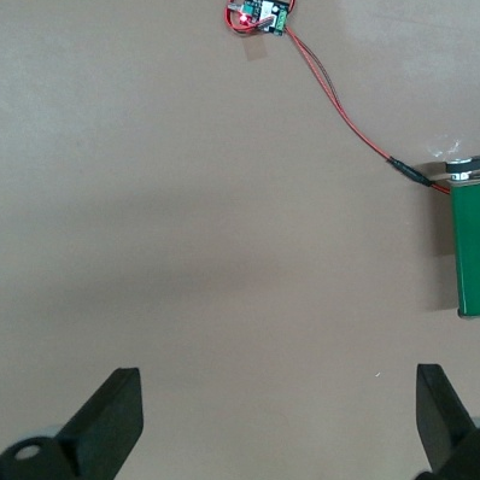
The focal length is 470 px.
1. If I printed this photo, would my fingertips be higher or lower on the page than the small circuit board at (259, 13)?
lower
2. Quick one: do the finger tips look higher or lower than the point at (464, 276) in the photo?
lower
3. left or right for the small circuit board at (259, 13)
left
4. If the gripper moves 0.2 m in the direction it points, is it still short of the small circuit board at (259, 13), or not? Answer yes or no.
yes
